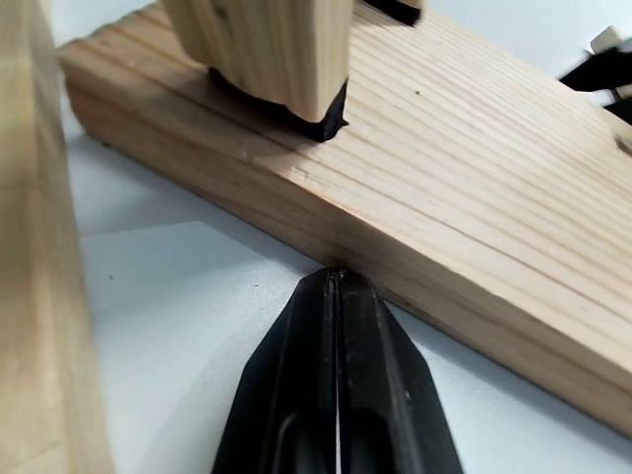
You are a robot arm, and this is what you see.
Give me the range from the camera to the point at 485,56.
Looks like 14.1 cm.

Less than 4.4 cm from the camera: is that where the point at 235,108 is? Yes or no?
No.

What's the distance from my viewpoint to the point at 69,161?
Looks like 9.5 cm.

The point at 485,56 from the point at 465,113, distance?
Roughly 5.5 cm.

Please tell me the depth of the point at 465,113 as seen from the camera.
The camera is 11.2 cm from the point at 465,113.

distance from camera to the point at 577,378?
The point at 577,378 sits about 8.7 cm away.

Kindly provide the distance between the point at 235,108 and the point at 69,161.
roughly 5.8 cm

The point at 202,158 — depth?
Roughly 8.5 cm from the viewpoint.

